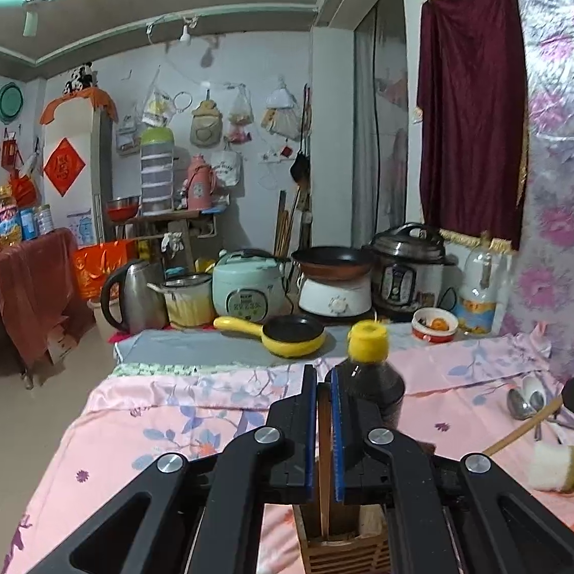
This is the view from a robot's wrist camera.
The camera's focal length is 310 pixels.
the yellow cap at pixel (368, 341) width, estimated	0.034 meters.
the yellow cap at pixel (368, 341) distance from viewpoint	0.253 meters.
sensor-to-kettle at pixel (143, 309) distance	0.833 meters.
